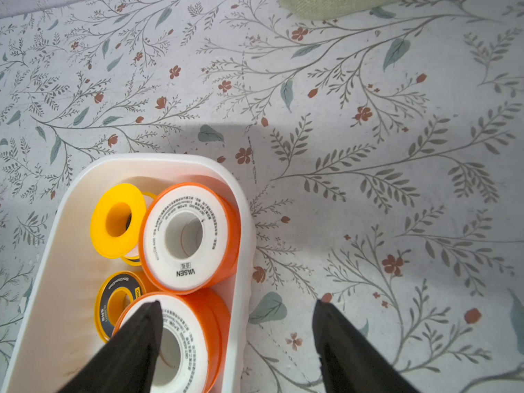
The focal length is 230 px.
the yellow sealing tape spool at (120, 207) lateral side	Left
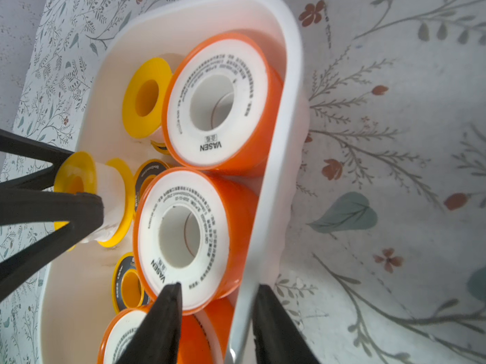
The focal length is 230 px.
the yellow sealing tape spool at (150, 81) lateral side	Left
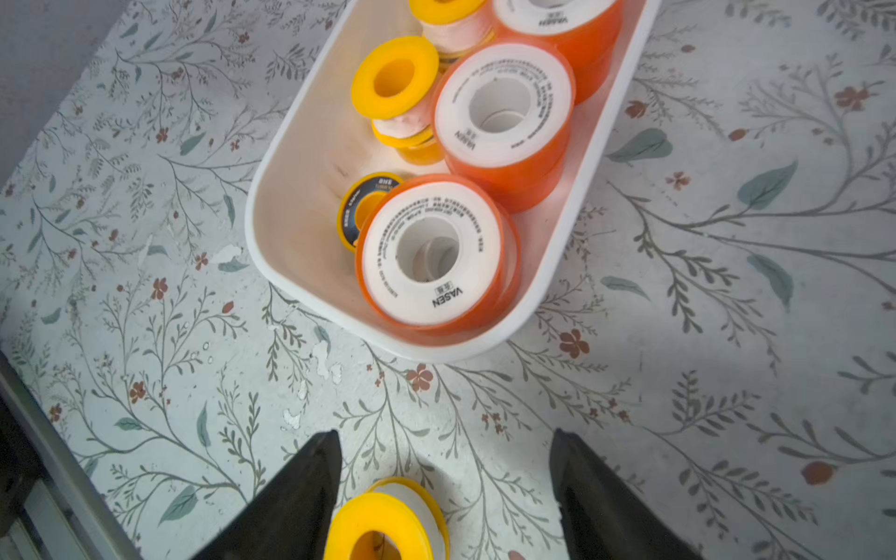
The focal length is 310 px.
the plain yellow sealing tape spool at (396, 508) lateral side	Left
